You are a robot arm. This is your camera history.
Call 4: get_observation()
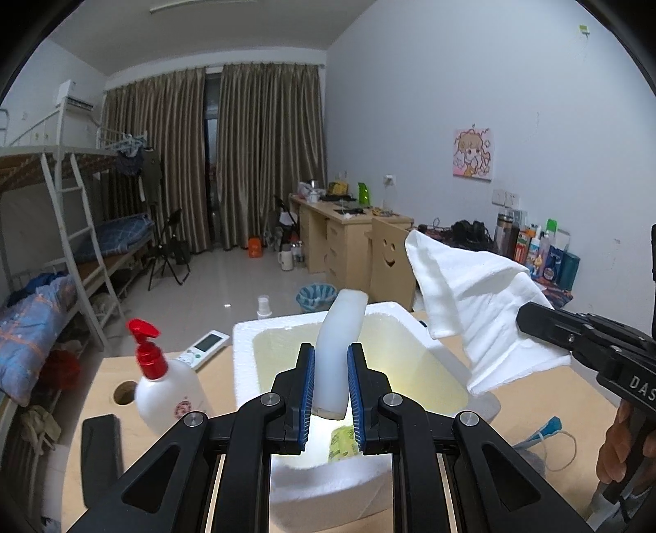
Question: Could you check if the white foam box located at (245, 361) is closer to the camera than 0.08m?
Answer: nope

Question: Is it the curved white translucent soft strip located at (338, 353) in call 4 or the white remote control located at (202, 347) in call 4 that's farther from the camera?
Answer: white remote control

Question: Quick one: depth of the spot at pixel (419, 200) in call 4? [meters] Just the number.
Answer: 1.65

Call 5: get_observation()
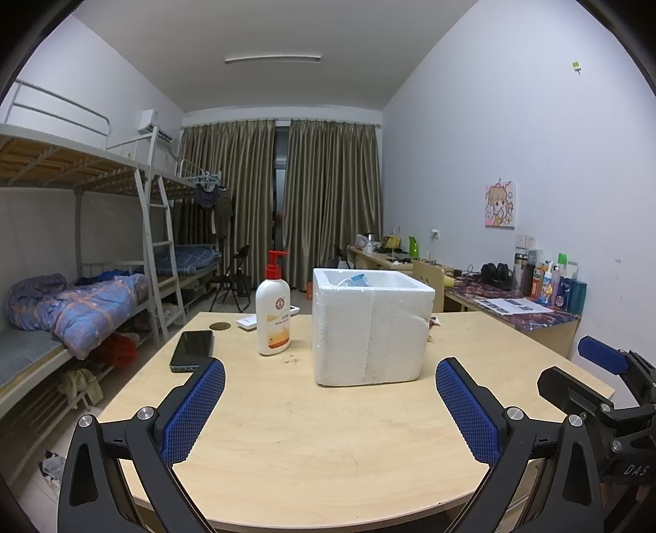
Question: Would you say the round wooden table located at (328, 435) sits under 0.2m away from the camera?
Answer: nope

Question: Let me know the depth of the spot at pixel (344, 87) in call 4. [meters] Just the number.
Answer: 2.35

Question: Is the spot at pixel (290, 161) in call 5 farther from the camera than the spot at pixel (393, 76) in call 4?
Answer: yep

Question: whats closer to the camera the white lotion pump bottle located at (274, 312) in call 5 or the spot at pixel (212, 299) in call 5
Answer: white lotion pump bottle located at (274, 312) in call 5

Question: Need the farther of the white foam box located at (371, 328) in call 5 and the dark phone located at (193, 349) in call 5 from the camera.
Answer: dark phone

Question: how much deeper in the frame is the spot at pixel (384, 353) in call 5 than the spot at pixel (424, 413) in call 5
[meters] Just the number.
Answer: 0.06

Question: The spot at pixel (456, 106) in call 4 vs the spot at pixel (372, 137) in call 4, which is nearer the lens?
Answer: spot at pixel (456, 106) in call 4

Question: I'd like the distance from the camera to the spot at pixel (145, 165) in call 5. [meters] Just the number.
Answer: 1.36

